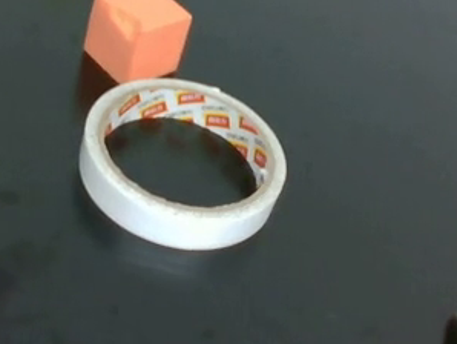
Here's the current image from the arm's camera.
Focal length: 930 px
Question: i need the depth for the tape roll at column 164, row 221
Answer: 15.6 in

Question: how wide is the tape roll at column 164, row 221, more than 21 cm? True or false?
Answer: False

